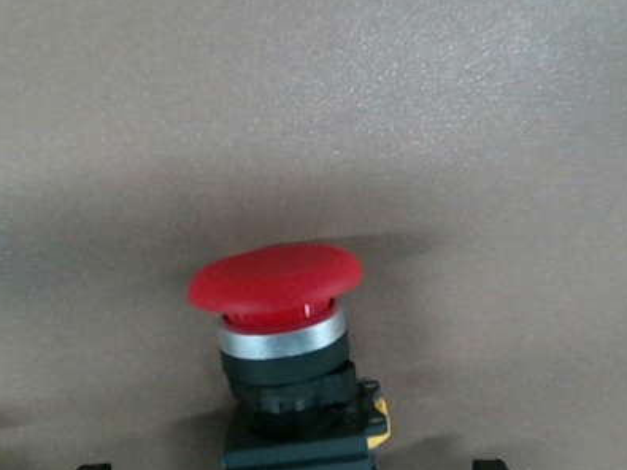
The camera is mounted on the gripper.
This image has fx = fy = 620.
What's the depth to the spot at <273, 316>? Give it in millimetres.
140
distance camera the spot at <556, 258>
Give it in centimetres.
15.5
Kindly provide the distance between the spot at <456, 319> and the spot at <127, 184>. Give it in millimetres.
90
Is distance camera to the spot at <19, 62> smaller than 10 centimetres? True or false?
False
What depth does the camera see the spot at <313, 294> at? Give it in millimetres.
138
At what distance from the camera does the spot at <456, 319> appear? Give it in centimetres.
15.8
